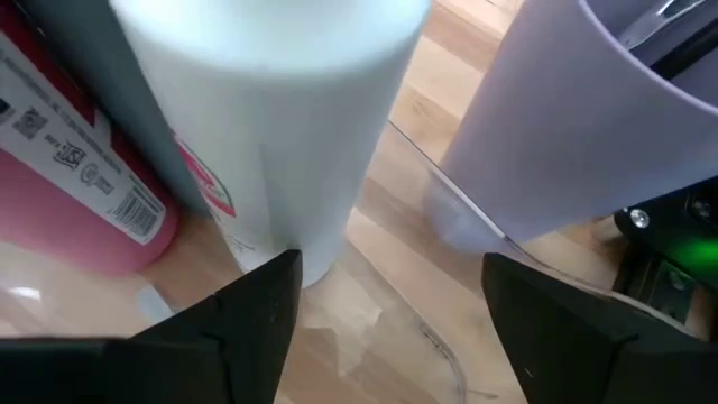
is the pink-red bottle at (88, 209) farther from the camera than the white bottle at (275, 72) or closer? one word please farther
To withdraw sideways from the white bottle at (275, 72), should the gripper move to the left or to the right? right
Seen from the wrist camera, is moving the white bottle at (275, 72) toward the pink-red bottle at (88, 209) a move to the right or to the left? left
